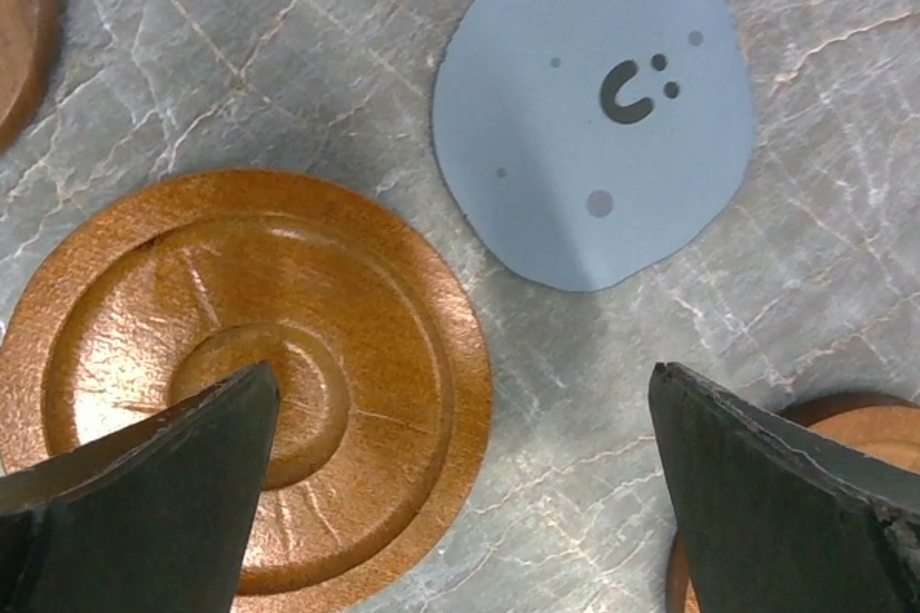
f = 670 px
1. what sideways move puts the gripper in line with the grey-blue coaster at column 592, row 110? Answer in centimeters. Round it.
3 centimeters right
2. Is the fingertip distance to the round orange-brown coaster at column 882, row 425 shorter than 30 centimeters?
Yes
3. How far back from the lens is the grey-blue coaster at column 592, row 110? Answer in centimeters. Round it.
17 centimeters
